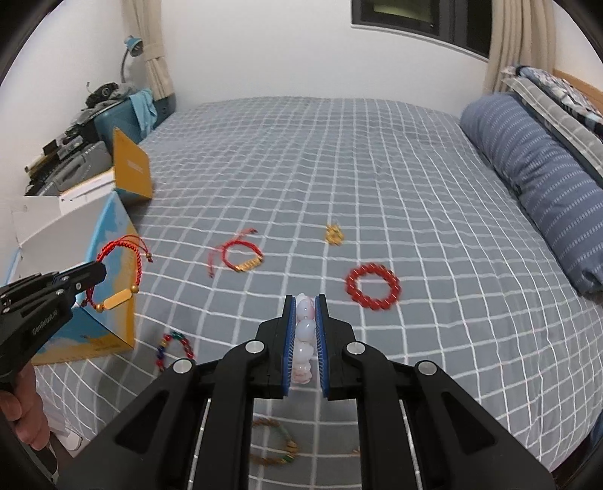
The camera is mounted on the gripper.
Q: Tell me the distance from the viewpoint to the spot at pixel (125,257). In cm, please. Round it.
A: 29 cm.
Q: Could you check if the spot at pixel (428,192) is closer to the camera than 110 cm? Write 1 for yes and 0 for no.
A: 1
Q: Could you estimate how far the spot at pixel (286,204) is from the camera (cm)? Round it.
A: 44 cm.
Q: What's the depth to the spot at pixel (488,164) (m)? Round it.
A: 0.62 m.
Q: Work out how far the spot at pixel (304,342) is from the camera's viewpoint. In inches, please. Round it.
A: 4 in.
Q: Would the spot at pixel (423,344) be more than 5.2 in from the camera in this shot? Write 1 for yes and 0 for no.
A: 1
